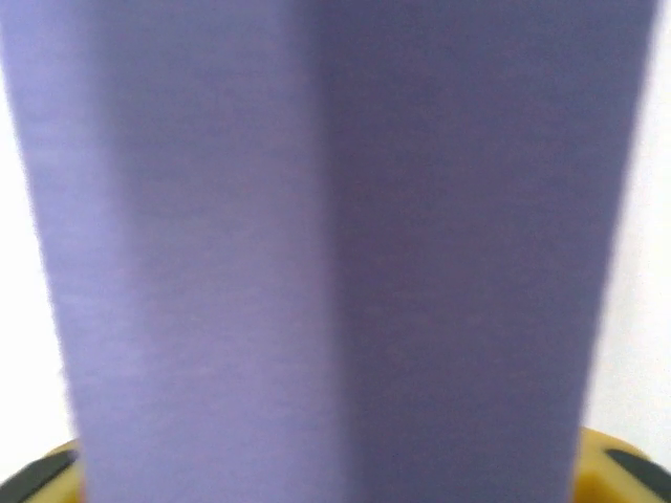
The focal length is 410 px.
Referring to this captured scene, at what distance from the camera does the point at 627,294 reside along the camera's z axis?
163 millimetres

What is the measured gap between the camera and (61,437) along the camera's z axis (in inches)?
5.27

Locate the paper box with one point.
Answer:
(315, 252)

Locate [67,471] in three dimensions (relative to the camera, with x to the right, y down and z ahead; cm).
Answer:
(-3.9, 3.2, 5.9)

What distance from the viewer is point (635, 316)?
16.7cm

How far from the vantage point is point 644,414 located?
0.599 ft

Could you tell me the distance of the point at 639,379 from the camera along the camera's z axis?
0.579 ft

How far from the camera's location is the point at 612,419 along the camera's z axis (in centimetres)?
18.0

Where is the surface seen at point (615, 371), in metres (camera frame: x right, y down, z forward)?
(0.119, 0.051, 0.173)

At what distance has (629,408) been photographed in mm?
180

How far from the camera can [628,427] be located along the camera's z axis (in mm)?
183
